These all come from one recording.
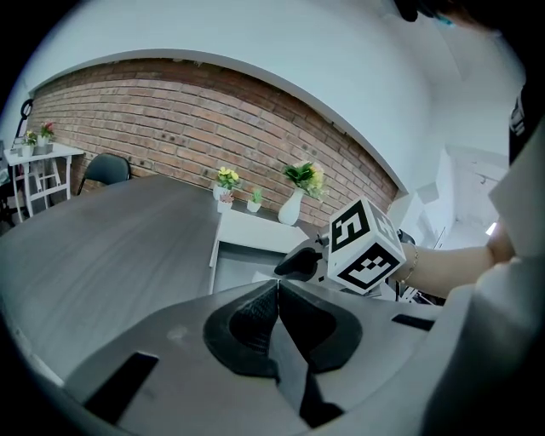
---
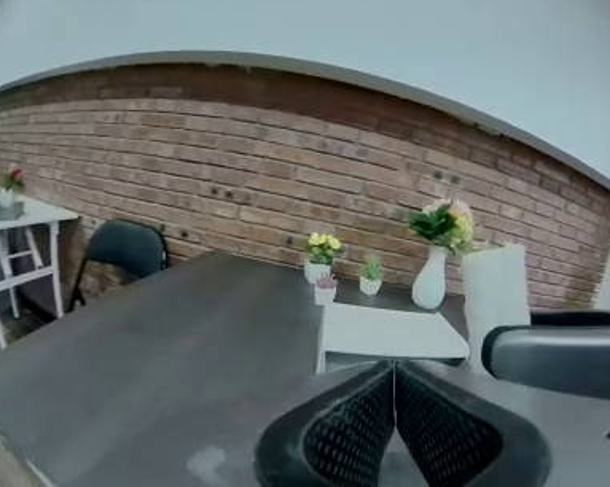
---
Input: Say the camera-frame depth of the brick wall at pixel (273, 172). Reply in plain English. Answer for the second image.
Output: The brick wall at pixel (273, 172) has a depth from the camera of 86.3 cm.
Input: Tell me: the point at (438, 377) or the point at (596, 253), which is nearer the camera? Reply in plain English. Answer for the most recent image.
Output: Of the point at (438, 377) and the point at (596, 253), the camera is closer to the point at (438, 377).
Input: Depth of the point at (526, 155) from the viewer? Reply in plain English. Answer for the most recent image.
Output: The point at (526, 155) has a depth from the camera of 65.3 cm.
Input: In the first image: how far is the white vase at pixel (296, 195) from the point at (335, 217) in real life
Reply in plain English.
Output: Measured point to point, the point at (335, 217) and the white vase at pixel (296, 195) are 48.0 cm apart.
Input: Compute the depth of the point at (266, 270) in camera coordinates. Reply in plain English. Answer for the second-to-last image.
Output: The camera sees the point at (266, 270) at a depth of 28.2 cm.
